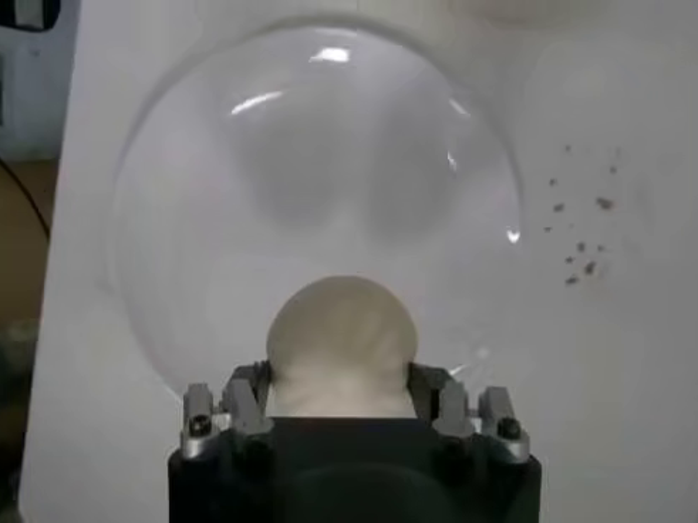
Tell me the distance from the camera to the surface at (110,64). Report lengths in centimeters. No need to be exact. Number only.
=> 34
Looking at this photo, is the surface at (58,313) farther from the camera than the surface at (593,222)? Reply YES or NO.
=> NO
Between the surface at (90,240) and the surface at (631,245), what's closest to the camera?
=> surface at (90,240)
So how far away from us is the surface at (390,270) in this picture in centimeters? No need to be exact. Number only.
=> 38
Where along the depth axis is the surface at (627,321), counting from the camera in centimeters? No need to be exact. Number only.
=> 42
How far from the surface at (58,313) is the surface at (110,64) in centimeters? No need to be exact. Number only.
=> 19
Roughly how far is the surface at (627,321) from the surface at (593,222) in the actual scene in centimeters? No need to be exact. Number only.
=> 9
